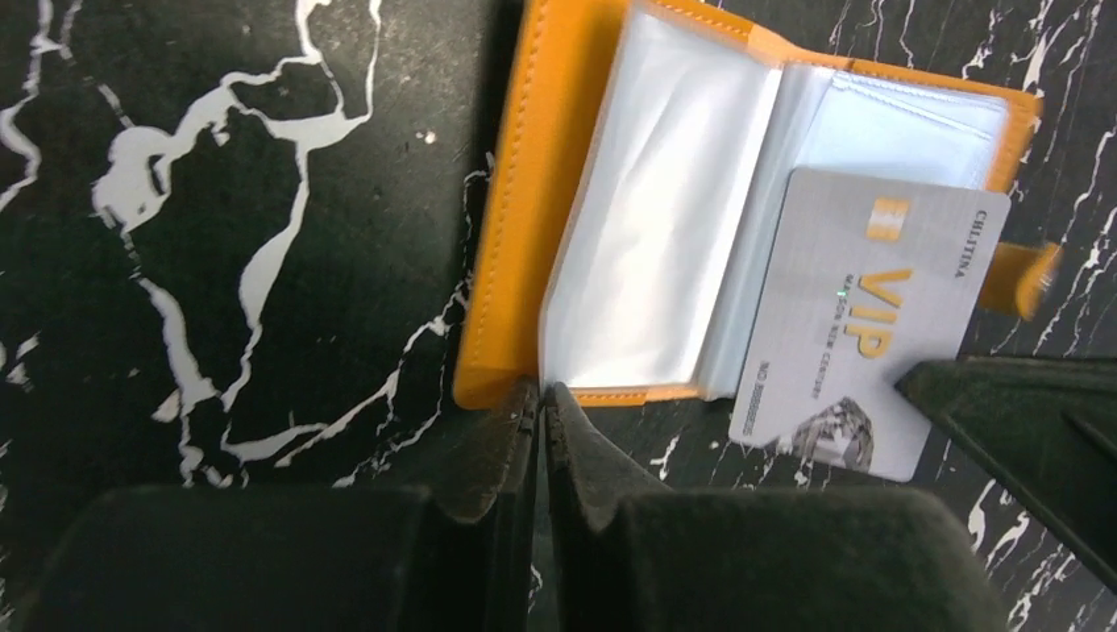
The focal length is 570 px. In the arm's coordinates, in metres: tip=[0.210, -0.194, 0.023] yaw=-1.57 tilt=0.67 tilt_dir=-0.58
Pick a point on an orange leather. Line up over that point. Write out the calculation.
Orange leather: pixel (572, 26)
Spot straight below the gripper: (539, 389)
Error right in the picture ~ 0.009 m
Error up in the picture ~ 0.087 m
Picture right, in the arm's axes = (cos(yaw), sin(yaw)) = (cos(-1.57), sin(-1.57)) = (0.001, -1.000)
Picture up, in the arm's axes = (-sin(yaw), cos(yaw)) = (1.000, 0.001)
Move = error right * picture right + error up * picture up = 0.009 * (0.001, -1.000) + 0.087 * (1.000, 0.001) = (0.087, -0.009) m
Goal = tip + move = (0.210, -0.194) + (0.087, -0.009) = (0.297, -0.203) m
Distance to move = sqrt(0.087**2 + (-0.009)**2) = 0.087 m
Lined up already (within 0.02 m)? 0.087 >= 0.02, so no
